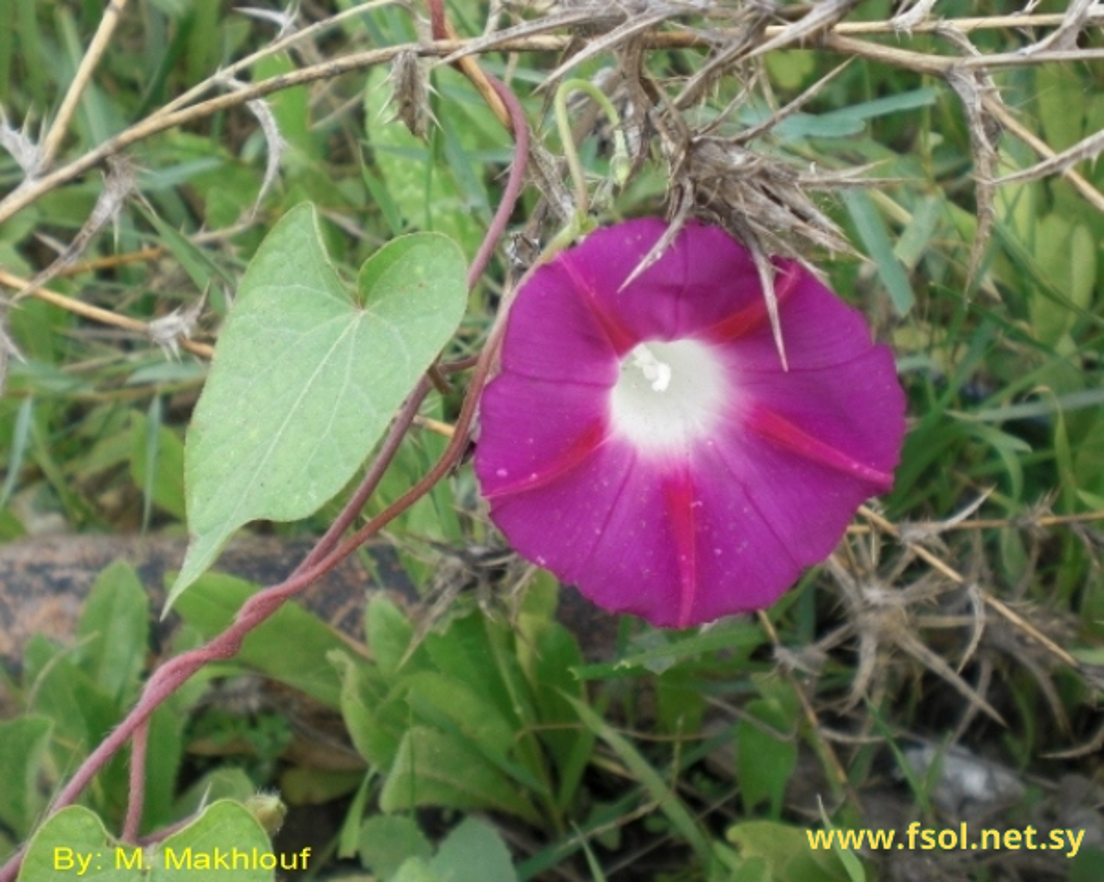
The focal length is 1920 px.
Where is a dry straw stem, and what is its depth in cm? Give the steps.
Location: (985, 594)
Edges: (860, 508), (1082, 671)
Span in the image = sqrt((1082 - 860)^2 + (671 - 508)^2) = 275 px
Physical span: about 4.3 cm
Depth = focal length * physical span / span in the image = 1920 * 4.3 / 275 = 30.0 cm
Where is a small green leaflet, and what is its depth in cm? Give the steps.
Location: (309, 377)
Edges: (166, 605), (416, 234)
Span in the image = sqrt((416 - 166)^2 + (605 - 234)^2) = 447 px
Physical span: about 5.6 cm
Depth = focal length * physical span / span in the image = 1920 * 5.6 / 447 = 24.1 cm
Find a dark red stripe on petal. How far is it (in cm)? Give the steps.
Location: (684, 539)
Edges: (684, 463), (687, 625)
Span in the image = sqrt((687 - 684)^2 + (625 - 463)^2) = 162 px
Physical span: about 2.2 cm
Depth = focal length * physical span / span in the image = 1920 * 2.2 / 162 = 26.1 cm
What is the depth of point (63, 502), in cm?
39.3
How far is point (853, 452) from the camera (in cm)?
26.1
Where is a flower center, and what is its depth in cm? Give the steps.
Location: (669, 394)
Edges: (616, 429), (720, 361)
Span in the image = sqrt((720 - 616)^2 + (429 - 361)^2) = 124 px
Physical span: about 1.8 cm
Depth = focal length * physical span / span in the image = 1920 * 1.8 / 124 = 27.9 cm
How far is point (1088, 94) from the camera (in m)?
0.352
